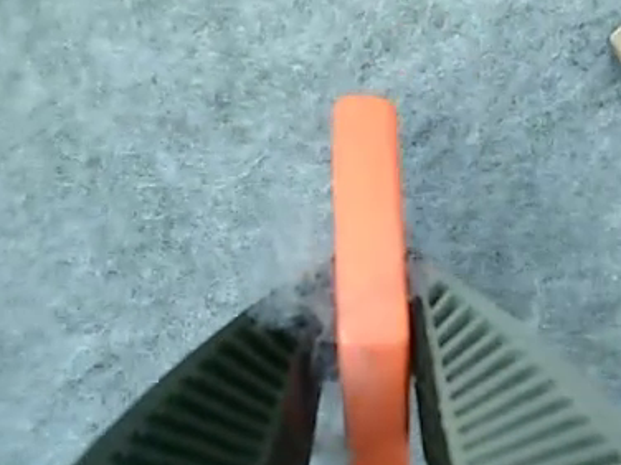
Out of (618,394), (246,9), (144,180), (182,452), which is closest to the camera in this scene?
(182,452)

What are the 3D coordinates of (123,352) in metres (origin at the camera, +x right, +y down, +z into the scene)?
(-0.045, 0.029, 0.193)

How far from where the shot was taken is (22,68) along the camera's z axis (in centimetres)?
15.6

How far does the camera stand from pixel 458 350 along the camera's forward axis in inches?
4.14

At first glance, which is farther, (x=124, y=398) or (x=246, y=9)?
(x=124, y=398)

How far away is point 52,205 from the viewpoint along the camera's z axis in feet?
0.566

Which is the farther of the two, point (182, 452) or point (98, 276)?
point (98, 276)

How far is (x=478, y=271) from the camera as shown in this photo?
17.2 centimetres

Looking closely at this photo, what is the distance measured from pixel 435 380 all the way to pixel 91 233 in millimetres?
101

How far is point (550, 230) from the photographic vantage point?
0.540 feet

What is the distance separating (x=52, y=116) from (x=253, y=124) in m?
0.041

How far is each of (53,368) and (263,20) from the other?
0.106 m

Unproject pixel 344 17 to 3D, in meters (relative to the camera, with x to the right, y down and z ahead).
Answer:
(0.006, -0.042, 0.143)

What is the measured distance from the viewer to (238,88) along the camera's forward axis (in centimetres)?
15.3

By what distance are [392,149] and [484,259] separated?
0.225 feet

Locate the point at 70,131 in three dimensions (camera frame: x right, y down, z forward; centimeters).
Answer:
(-5.0, -2.1, 16.2)

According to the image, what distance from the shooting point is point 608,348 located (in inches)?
7.12

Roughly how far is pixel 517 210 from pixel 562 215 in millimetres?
10

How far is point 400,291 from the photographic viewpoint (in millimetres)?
106

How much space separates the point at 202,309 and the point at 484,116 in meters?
0.082

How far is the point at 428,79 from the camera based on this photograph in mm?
149

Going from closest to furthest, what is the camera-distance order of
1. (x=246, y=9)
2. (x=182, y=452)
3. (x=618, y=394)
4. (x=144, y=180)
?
(x=182, y=452), (x=246, y=9), (x=144, y=180), (x=618, y=394)

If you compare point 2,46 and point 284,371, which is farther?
point 2,46
